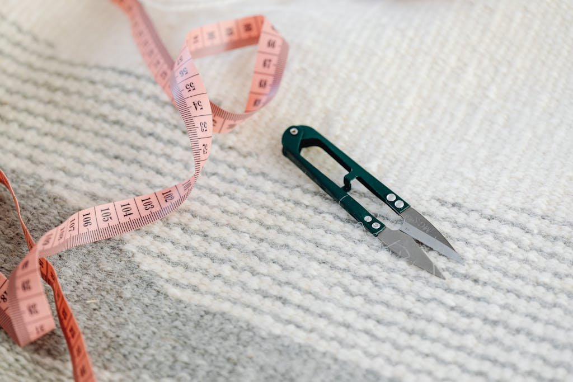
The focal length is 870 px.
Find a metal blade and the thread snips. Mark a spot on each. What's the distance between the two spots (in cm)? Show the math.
Metal blade: pixel (408, 250), depth ≈ 40.8 cm
Thread snips: pixel (380, 191), depth ≈ 42.3 cm
Offset in the image plane ≈ 3.0 cm
Depth offset = 42.3 − 40.8 = 1.5 cm
Distance = √(offset in the image plane² + depth offset²) = √(3.0² + 1.5²) = 3.4 cm
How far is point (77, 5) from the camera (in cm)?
51.8
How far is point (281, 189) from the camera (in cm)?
43.6
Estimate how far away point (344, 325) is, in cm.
39.3
